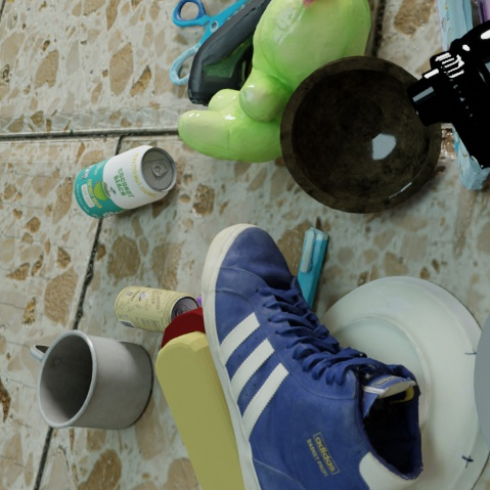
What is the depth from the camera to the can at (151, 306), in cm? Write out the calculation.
Opposite edges: (117, 294), (199, 307)
Physical span parallel to the image plane ≈ 7.5 cm
Span in pixels = √((199 − 117)² + (307 − 294)²) = 83 px
Focal length ≈ 940 px
Distance = focal length × physical span / span in pixels = 940 × 7.5 / 83 = 84.9 cm
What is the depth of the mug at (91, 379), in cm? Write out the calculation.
Opposite edges: (38, 380), (153, 379)
Physical span parallel to the image plane ≈ 10.5 cm
Span in pixels = √((153 − 38)² + (380 − 379)²) = 115 px
Distance = focal length × physical span / span in pixels = 940 × 10.5 / 115 = 85.8 cm
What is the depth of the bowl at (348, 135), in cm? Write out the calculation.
Opposite edges: (280, 134), (441, 134)
Physical span parallel to the image plane ≈ 12.5 cm
Span in pixels = 441 − 280 = 161 px
Distance = focal length × physical span / span in pixels = 940 × 12.5 / 161 = 73.0 cm
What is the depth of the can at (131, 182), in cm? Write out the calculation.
Opposite edges: (74, 199), (175, 162)
Physical span parallel to the image plane ≈ 10.5 cm
Span in pixels = √((175 − 74)² + (199 − 162)²) = 108 px
Distance = focal length × physical span / span in pixels = 940 × 10.5 / 108 = 91.4 cm
